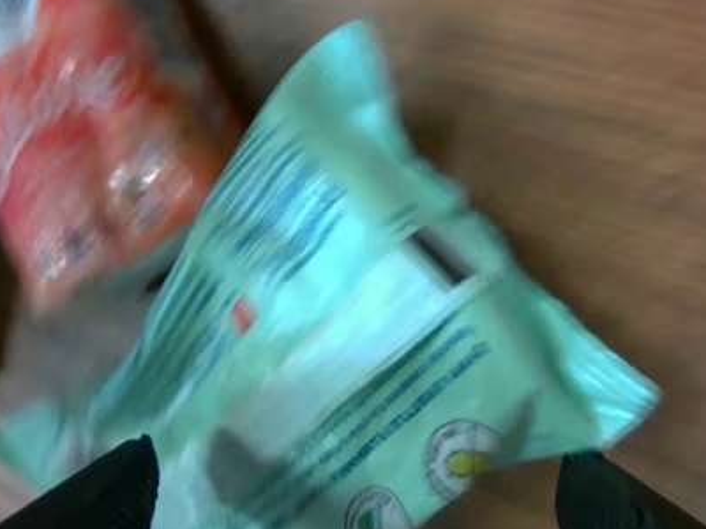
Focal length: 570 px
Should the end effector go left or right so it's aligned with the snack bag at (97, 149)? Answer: left
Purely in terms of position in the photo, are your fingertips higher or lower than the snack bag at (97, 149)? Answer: lower
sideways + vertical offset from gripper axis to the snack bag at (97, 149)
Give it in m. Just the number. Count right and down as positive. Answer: (-0.048, -0.046)
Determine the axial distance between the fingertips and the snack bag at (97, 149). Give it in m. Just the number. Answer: 0.034
